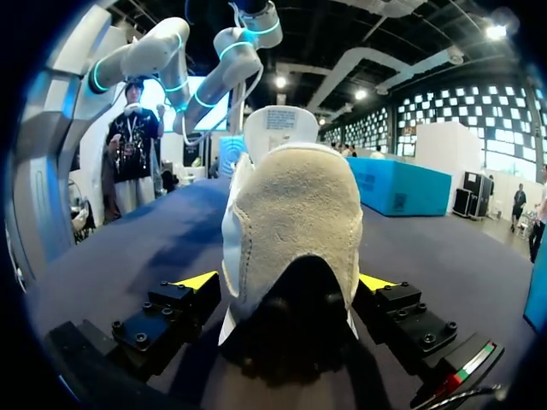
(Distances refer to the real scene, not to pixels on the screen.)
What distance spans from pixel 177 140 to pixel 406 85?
7.464m

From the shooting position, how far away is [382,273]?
181 millimetres

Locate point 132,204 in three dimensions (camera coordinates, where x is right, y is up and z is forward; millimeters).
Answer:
(-1352, 48, 1159)

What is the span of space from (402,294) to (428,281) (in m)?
0.151

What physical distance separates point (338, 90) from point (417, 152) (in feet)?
12.349

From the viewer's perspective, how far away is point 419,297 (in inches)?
2.49

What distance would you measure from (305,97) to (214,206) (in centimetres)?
750.7

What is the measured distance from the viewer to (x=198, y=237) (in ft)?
0.824

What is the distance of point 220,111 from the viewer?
1.664 meters

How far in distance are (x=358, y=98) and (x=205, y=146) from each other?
600.6 cm

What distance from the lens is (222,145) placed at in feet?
9.990

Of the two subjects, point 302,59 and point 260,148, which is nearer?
point 260,148

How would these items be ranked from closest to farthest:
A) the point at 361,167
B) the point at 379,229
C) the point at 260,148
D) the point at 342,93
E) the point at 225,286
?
the point at 225,286 < the point at 260,148 < the point at 379,229 < the point at 361,167 < the point at 342,93

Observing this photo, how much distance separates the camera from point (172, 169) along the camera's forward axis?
3.252 metres

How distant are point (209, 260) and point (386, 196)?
409 millimetres

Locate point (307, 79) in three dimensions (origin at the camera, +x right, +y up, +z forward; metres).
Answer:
(0.796, 4.756, 5.291)

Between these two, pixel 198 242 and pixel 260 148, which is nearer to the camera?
pixel 260 148

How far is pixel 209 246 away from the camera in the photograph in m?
0.227

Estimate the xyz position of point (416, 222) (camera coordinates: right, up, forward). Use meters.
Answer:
(0.325, -0.031, 0.360)

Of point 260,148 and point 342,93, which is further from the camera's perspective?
point 342,93

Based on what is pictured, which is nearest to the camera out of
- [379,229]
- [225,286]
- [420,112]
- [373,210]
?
[225,286]

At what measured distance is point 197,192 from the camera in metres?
0.556

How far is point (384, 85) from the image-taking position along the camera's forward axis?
14.674 ft
